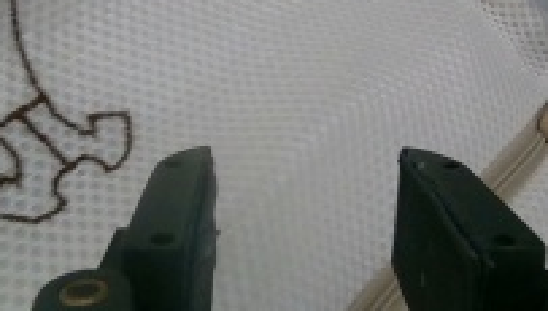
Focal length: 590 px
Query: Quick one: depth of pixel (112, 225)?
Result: Approx. 5.9 inches
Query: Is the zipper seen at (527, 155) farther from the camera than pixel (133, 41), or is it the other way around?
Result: The zipper seen at (527, 155)
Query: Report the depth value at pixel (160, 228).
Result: Approx. 3.1 inches
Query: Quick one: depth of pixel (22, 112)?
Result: Approx. 6.1 inches
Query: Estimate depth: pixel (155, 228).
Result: Approx. 3.1 inches
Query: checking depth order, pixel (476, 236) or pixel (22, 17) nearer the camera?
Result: Pixel (476, 236)
